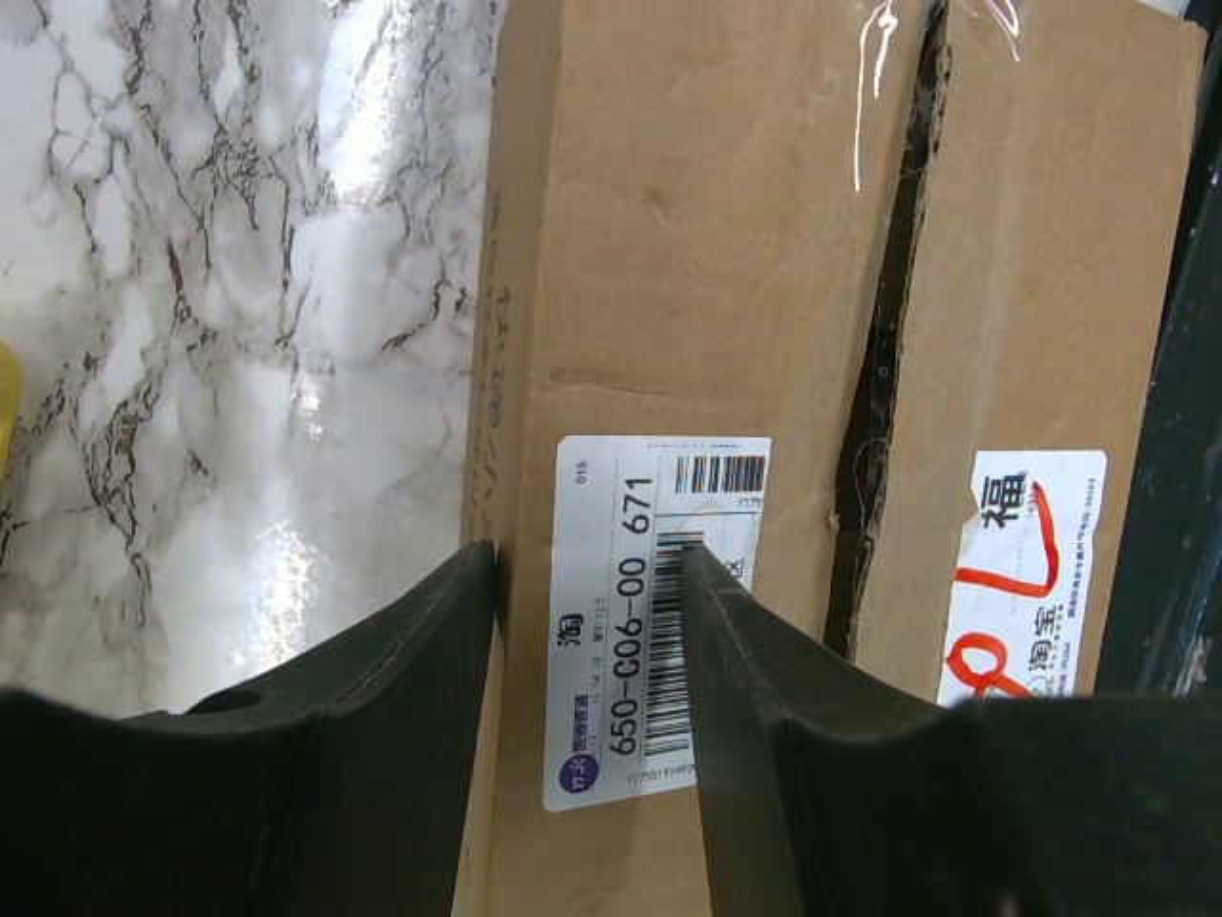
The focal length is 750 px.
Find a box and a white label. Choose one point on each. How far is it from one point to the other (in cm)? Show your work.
Box: pixel (694, 170), depth ≈ 13.3 cm
White label: pixel (638, 497), depth ≈ 13.9 cm
Difference in the image plane ≈ 5.9 cm
Depth difference = 13.9 − 13.3 = 0.6 cm
Distance = √(difference in the image plane² + depth difference²) = √(5.9² + 0.6²) = 5.9 cm
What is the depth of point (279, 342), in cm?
20.5
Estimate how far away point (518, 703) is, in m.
0.138
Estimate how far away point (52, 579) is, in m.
0.198
